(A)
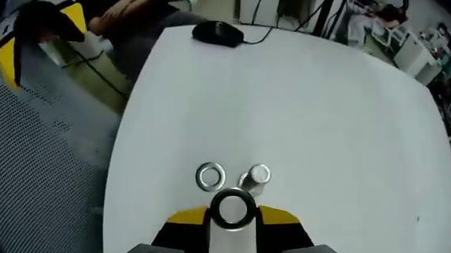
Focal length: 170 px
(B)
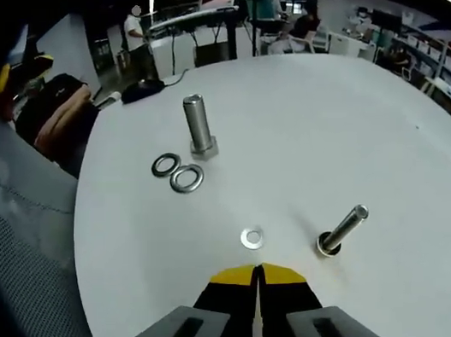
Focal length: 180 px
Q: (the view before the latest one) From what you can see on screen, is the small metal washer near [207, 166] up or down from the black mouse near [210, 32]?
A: down
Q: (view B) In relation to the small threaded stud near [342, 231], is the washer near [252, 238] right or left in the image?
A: left
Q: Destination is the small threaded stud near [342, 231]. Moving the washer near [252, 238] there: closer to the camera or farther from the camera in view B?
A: closer
